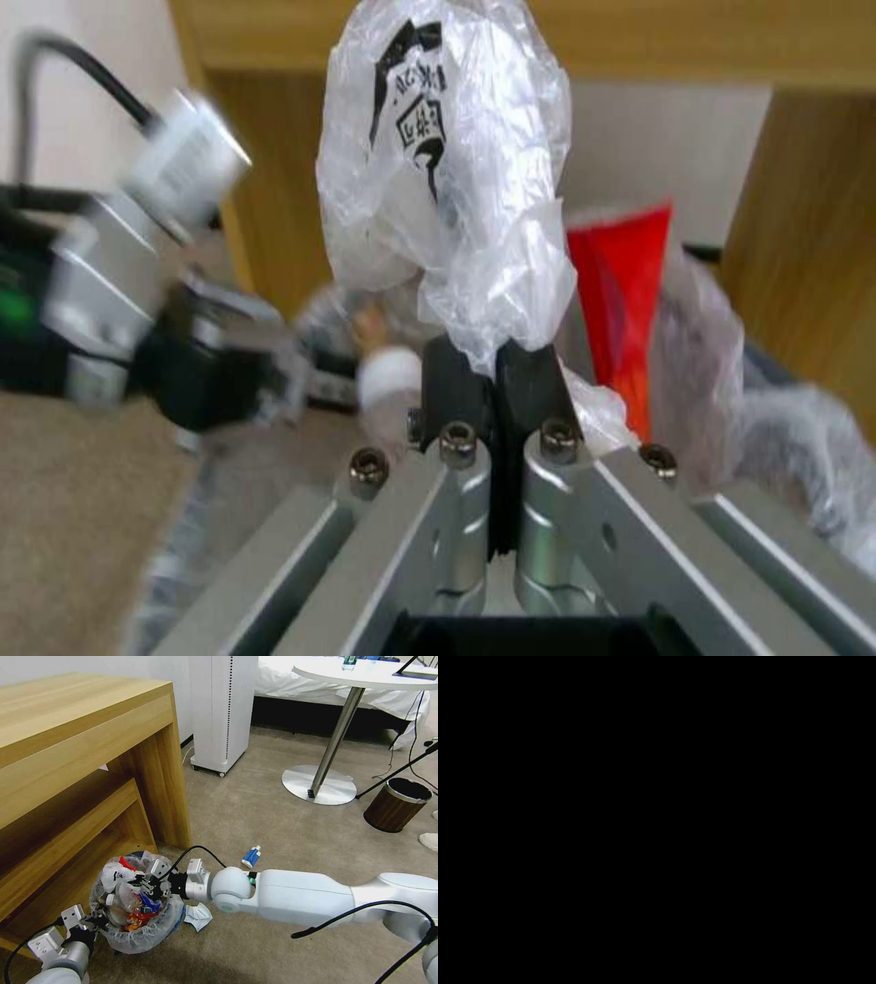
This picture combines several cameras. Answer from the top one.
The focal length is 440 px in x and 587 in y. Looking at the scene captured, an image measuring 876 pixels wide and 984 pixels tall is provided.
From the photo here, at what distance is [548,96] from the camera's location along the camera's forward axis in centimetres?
13.0

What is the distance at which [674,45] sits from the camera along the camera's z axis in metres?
0.24

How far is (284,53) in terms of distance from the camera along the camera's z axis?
29.3 cm

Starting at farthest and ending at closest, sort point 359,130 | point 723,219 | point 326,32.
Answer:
1. point 723,219
2. point 326,32
3. point 359,130

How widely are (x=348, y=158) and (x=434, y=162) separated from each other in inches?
1.25

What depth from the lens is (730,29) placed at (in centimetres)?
23.4

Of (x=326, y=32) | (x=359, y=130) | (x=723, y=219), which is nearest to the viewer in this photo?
(x=359, y=130)

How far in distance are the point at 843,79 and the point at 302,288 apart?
1.367ft

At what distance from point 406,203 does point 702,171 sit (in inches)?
31.35

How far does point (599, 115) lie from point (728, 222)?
28.7 centimetres

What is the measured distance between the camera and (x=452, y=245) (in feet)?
0.43

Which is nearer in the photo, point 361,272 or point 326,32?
point 361,272

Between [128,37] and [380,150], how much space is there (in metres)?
0.96

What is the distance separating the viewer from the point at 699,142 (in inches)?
29.07

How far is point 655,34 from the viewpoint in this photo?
24.2 cm

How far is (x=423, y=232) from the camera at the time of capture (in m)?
0.14

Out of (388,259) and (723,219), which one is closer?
(388,259)

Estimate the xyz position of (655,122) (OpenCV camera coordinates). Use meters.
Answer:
(0.362, -0.255, 0.735)

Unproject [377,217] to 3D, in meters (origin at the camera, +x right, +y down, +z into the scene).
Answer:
(-0.019, -0.026, 0.142)

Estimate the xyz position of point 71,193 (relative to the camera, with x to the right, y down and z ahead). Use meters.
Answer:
(-0.860, -0.231, 1.033)

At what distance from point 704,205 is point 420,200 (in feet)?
2.69

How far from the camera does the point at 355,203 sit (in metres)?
0.14
